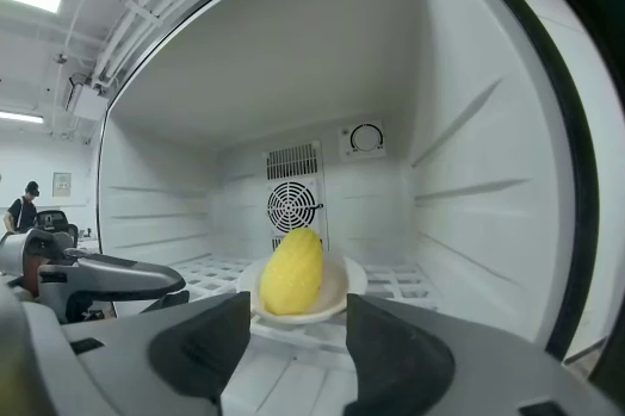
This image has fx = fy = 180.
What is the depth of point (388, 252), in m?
0.230
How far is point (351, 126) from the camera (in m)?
0.247
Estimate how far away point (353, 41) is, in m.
0.118
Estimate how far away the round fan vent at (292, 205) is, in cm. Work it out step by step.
True size ~ 8.0 cm
Edge pixels: (269, 217), (313, 195)
Size in pixels = sqrt((313 - 269)**2 + (217 - 195)**2) = 49 px
Depth = focal length * true size / size in pixels = 180 * 8.0 / 49 = 29.4 cm
